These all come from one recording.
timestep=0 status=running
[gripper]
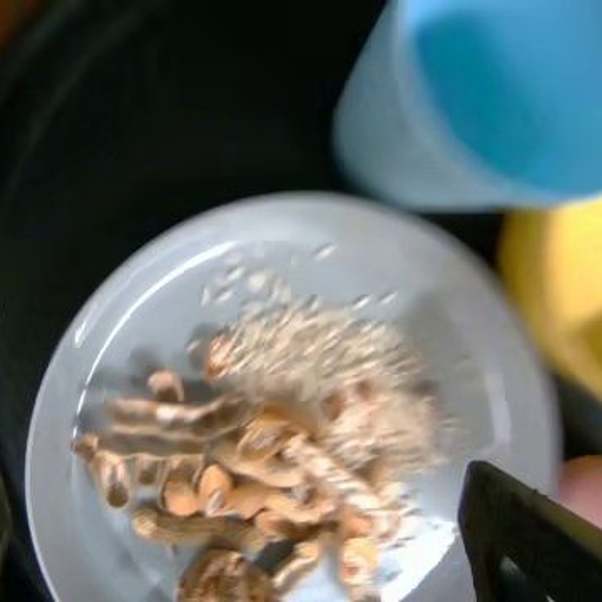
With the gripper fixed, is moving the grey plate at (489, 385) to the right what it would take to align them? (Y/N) N.
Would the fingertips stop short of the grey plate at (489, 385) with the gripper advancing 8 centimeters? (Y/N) Y.
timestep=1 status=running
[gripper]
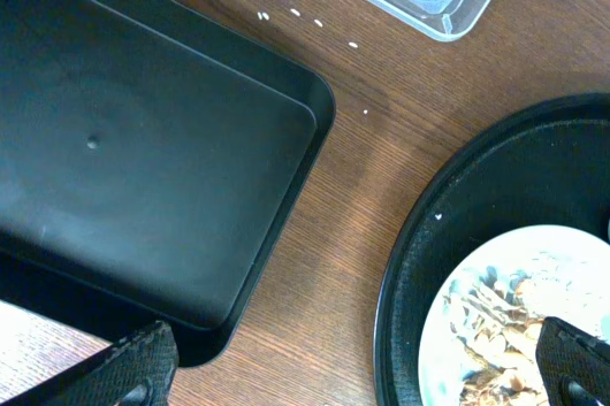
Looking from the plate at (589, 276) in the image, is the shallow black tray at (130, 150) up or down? up
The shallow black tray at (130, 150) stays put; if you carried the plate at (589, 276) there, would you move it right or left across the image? left
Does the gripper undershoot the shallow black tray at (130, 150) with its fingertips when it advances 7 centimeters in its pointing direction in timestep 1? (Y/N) Y.
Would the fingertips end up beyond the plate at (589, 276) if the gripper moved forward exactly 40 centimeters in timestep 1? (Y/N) Y.
